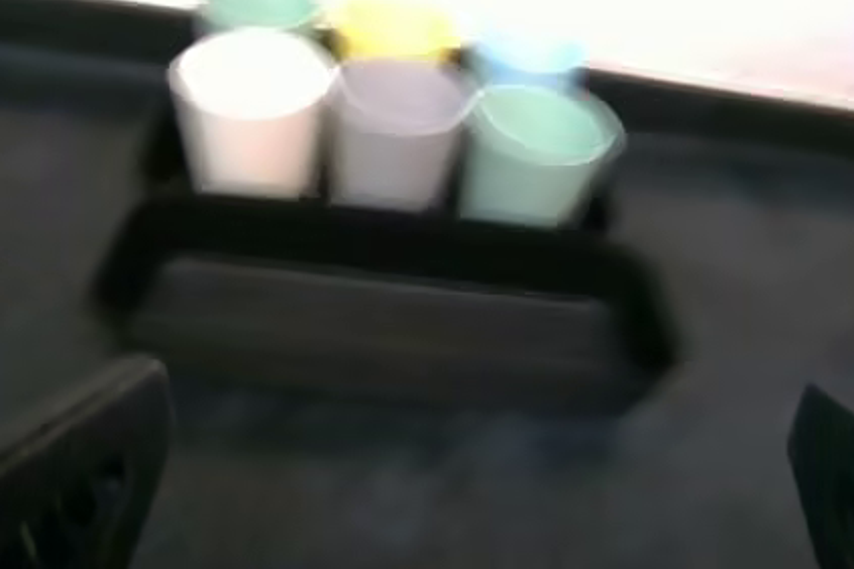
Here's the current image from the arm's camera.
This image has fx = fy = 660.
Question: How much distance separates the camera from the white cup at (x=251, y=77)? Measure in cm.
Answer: 36.5 cm, roughly.

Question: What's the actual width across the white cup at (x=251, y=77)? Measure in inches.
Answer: Around 2.7 in across.

